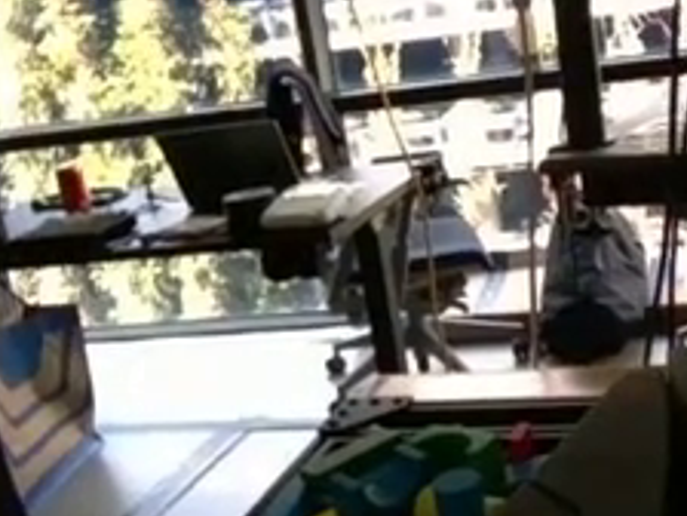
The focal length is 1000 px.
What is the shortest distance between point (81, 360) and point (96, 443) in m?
0.257

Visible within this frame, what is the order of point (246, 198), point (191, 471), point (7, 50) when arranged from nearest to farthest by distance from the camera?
point (246, 198) → point (191, 471) → point (7, 50)

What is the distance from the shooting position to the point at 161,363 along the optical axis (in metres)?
3.745

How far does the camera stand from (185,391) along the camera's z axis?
3439 mm

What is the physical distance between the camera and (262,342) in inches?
147.48

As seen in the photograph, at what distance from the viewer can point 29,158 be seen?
388.5 centimetres

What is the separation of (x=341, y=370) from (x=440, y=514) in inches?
108.99

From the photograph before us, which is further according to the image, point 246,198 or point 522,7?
point 522,7

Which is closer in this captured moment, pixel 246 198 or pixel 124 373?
pixel 246 198

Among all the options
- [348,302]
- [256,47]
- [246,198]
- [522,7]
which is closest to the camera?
[246,198]

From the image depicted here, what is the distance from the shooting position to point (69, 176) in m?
2.772

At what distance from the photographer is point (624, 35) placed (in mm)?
3143

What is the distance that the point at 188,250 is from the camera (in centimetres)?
221.1

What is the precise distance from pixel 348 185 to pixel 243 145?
32.3 cm

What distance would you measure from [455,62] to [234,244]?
1.510 m

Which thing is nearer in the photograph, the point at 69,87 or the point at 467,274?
the point at 467,274

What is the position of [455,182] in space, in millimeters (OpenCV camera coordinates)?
(397, -262, 3469)

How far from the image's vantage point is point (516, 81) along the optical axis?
130.54 inches

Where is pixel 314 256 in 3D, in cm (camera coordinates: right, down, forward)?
(-5.2, -0.4, 214.2)

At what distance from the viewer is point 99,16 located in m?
3.724

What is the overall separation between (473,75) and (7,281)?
156.8 centimetres

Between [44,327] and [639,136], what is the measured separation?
91.18 inches

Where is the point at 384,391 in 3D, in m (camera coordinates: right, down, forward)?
(0.039, 0.116, 0.881)
